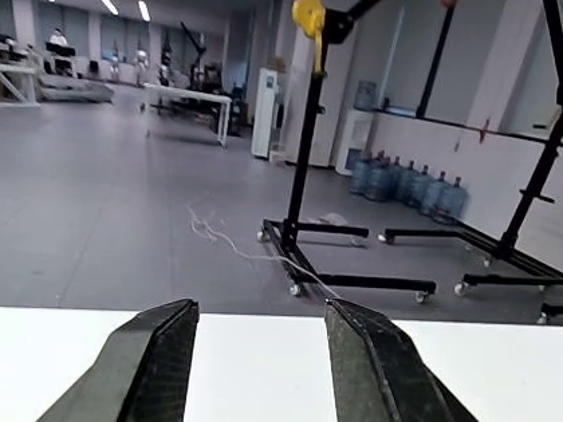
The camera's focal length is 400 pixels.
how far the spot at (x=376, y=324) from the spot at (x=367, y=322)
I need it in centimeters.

0.2 cm

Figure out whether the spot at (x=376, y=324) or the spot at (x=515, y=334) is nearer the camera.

the spot at (x=376, y=324)

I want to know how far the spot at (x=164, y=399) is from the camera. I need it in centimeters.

6.6 cm

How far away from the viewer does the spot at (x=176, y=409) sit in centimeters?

7.2 cm

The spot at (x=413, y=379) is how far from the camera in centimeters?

6.1 cm

